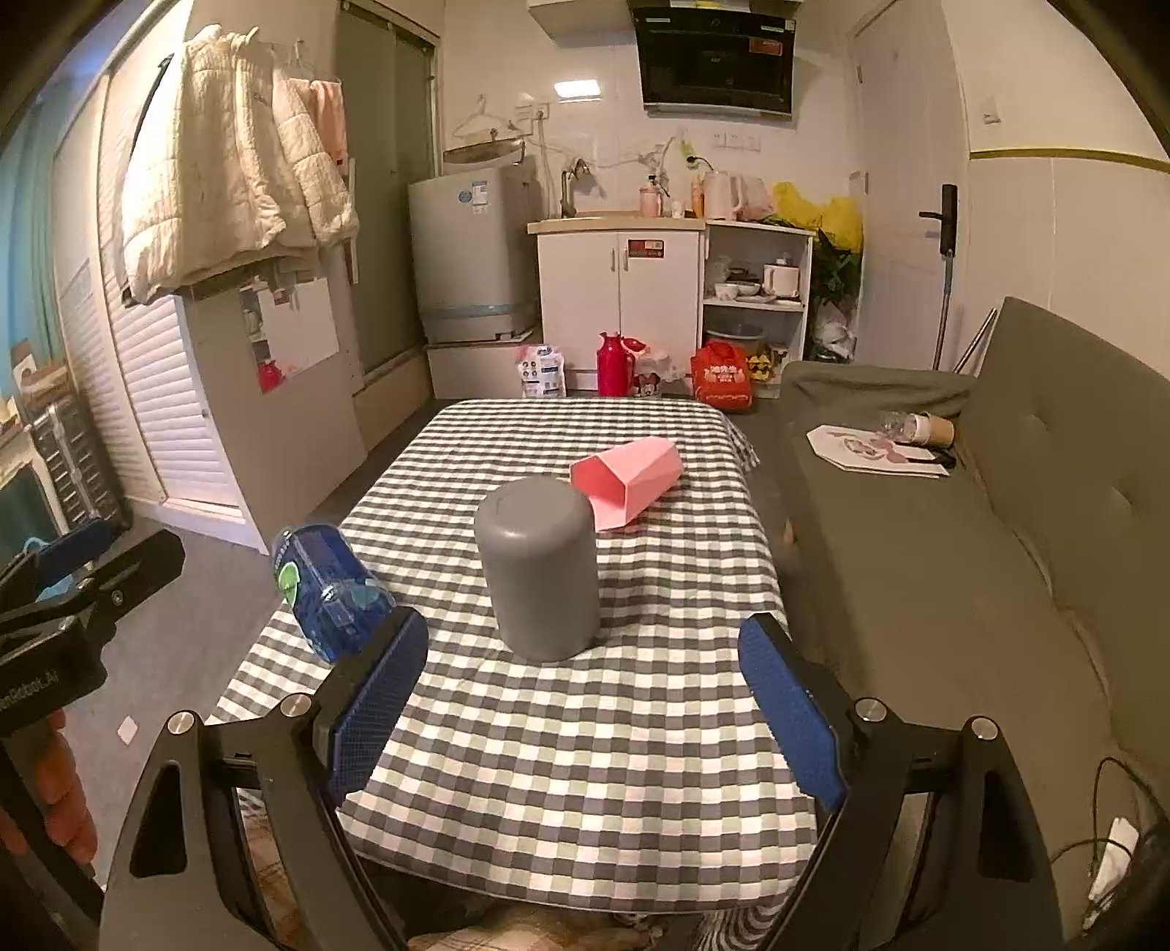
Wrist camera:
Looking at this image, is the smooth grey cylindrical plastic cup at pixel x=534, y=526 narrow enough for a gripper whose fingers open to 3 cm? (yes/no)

no

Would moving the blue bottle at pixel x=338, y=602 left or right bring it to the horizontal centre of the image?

right

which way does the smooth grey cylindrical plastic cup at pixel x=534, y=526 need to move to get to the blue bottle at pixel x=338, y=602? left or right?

left

